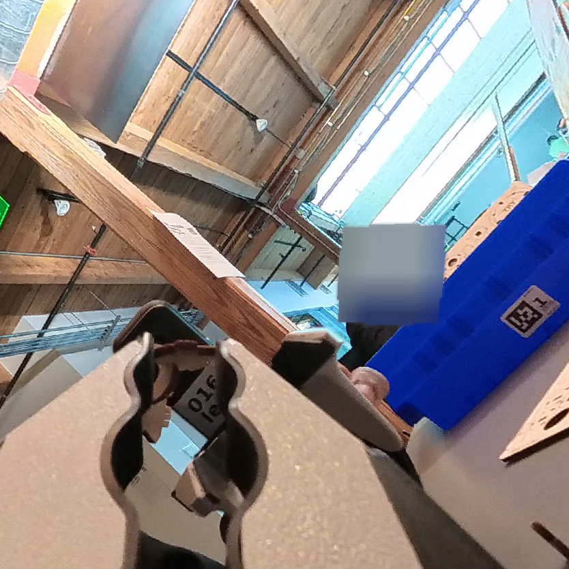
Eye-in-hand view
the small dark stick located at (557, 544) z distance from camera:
0.19 meters
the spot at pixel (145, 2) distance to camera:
2.64 meters
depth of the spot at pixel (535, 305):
0.56 meters
